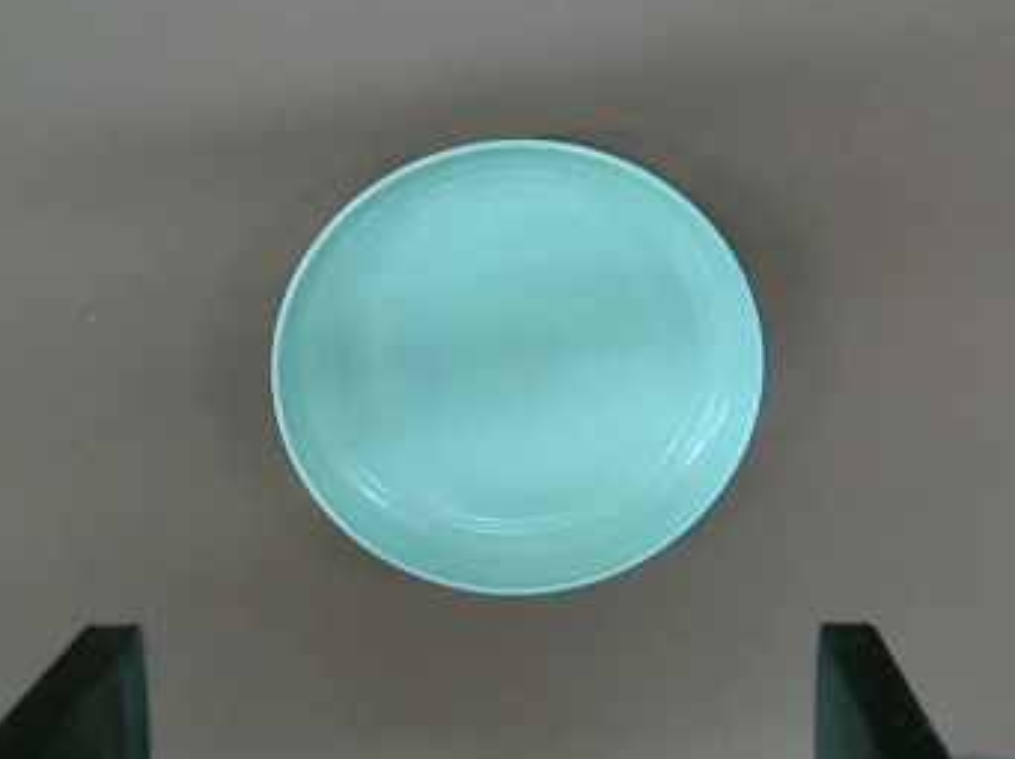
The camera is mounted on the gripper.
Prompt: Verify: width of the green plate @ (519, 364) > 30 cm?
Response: No

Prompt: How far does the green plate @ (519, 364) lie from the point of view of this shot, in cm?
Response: 48.3

